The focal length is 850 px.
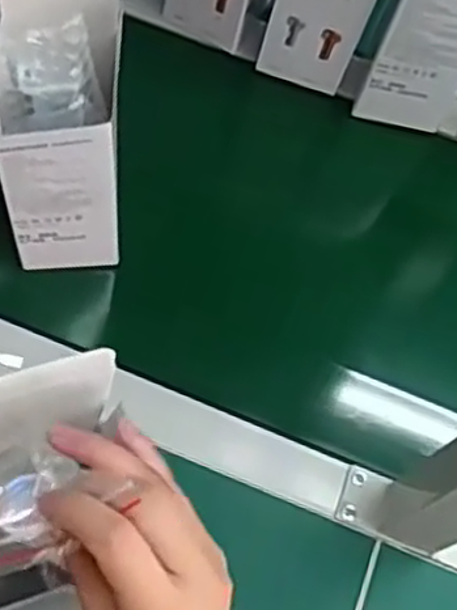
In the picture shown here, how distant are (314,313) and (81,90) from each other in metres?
0.57

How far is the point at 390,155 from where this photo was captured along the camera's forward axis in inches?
30.79

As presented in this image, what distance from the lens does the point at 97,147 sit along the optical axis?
0.51 m

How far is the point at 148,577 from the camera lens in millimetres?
300

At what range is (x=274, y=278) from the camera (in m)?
0.98

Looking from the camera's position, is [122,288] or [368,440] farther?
[368,440]

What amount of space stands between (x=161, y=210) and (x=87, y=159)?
38.1 cm

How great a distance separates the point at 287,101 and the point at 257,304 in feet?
1.05

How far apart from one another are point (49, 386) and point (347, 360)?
29.82 inches

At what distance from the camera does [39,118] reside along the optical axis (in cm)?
51.3

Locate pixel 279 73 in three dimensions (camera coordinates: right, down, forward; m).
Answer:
(0.041, -0.190, 0.709)

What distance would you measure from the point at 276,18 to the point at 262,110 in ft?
0.34

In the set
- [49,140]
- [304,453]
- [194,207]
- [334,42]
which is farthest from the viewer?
[194,207]

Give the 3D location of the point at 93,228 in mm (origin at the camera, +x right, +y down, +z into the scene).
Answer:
(-94, -53, 585)

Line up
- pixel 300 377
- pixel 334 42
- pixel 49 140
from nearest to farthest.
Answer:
pixel 49 140 < pixel 334 42 < pixel 300 377

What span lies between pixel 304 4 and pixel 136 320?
47.1 cm

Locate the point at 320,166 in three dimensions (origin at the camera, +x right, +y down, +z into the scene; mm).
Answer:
(87, -132, 827)

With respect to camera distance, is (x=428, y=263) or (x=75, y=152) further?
(x=428, y=263)

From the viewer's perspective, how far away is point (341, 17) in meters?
0.65

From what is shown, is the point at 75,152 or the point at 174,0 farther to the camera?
the point at 174,0

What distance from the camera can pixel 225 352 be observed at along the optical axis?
3.500 feet

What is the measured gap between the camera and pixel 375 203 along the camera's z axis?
0.85 m

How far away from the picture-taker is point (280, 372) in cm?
109.3
